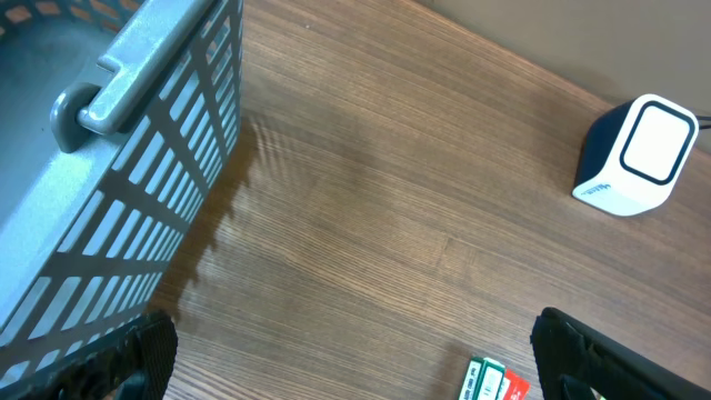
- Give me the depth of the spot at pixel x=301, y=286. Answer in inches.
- roughly 14.8 in
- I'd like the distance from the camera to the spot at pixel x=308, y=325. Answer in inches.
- roughly 14.5 in
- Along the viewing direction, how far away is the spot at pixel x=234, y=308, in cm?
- roughly 36.0 cm
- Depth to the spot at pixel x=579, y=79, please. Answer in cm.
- roughly 50.2 cm
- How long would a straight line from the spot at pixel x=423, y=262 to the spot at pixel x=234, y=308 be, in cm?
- roughly 20.6 cm
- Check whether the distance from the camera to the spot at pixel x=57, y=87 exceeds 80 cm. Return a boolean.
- false
